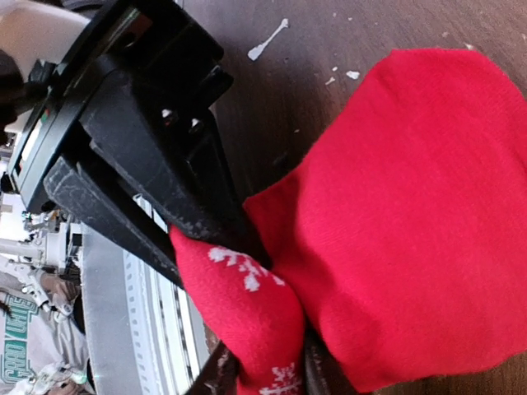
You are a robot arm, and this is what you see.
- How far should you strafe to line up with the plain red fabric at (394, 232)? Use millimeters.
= right: 29
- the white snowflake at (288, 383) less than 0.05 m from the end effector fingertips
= yes
